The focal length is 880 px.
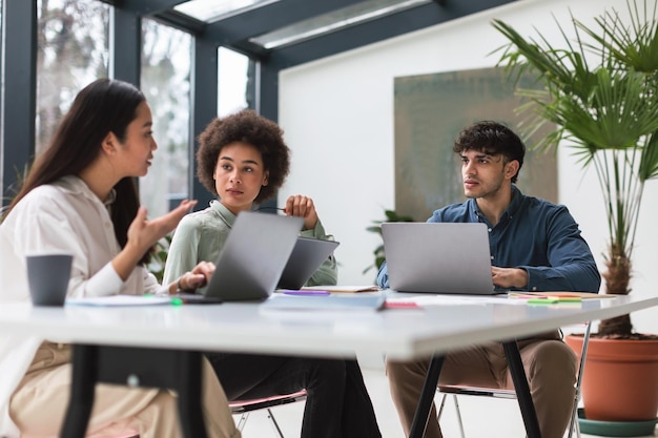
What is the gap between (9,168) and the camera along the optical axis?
4453mm

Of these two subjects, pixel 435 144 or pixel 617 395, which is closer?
pixel 617 395

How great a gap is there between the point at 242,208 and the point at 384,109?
3.89m

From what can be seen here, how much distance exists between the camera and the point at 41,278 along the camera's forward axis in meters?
1.54

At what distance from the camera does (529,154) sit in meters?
6.09

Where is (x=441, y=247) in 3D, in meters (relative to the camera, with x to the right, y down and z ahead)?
(0.30, 0.08, 2.34)

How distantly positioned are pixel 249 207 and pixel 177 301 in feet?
4.04

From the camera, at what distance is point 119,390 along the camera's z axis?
1.60 meters

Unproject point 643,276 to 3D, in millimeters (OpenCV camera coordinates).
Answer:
(2065, 379, 5777)

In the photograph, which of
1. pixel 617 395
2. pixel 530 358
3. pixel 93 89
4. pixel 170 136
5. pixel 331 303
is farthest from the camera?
pixel 170 136

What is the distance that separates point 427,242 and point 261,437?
2.15 metres

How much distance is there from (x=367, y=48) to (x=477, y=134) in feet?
11.7

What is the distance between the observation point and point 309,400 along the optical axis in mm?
2289

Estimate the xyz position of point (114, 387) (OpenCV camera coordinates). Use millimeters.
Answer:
(-389, 304, 1593)

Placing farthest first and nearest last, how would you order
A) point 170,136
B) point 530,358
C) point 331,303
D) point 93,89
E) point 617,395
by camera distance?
point 170,136 → point 617,395 → point 530,358 → point 93,89 → point 331,303

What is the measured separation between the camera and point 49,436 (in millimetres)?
1710

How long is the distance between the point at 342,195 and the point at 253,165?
3808 mm

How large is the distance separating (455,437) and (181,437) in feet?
9.45

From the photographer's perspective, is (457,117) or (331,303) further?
(457,117)

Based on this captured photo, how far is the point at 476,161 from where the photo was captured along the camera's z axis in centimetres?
320

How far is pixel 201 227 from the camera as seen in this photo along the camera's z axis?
2.62 meters

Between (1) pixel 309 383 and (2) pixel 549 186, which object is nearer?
(1) pixel 309 383

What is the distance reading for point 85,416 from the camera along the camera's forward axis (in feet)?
4.78
